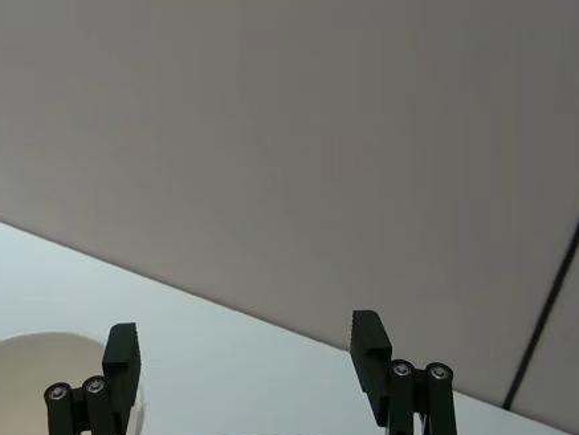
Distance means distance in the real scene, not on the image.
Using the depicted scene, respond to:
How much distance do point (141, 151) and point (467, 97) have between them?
0.723ft

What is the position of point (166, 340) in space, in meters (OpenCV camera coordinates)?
(-0.088, 0.087, 0.373)

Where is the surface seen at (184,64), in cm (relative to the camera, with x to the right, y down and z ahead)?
(-6.5, -9.5, 31.4)

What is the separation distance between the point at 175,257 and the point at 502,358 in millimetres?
234

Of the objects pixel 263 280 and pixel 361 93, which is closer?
pixel 361 93

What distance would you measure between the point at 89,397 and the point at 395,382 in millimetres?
84

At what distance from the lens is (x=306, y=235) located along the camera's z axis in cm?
34.4

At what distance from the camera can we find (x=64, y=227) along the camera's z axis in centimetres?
45.0

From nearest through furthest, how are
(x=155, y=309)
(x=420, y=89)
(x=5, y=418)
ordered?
(x=5, y=418) → (x=420, y=89) → (x=155, y=309)

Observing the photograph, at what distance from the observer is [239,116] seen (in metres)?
0.318

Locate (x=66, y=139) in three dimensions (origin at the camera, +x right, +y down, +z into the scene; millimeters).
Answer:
(-176, -61, 394)

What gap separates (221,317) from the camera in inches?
15.52

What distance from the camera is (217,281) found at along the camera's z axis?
0.401m

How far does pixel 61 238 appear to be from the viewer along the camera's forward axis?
458 mm

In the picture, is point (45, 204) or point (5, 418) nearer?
point (5, 418)

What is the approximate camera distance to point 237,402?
34.1 cm

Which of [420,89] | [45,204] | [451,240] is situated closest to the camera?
[420,89]

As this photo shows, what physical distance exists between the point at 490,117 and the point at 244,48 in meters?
0.135

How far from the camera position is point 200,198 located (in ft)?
1.201

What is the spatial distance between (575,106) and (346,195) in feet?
0.407

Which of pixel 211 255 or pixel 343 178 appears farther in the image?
pixel 211 255

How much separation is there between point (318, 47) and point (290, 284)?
16.8 centimetres

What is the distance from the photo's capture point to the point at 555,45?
233 mm
